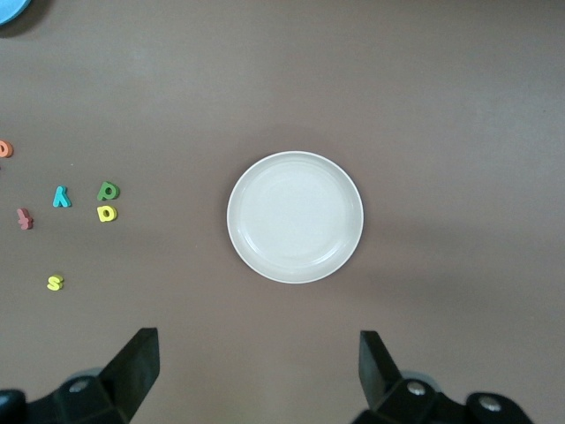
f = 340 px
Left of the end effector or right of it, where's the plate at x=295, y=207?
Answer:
Right!
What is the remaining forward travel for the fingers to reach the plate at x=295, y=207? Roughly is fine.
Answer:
I'd say 14 inches.
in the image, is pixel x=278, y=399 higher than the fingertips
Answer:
No.
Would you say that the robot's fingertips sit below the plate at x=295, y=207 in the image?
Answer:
Yes.
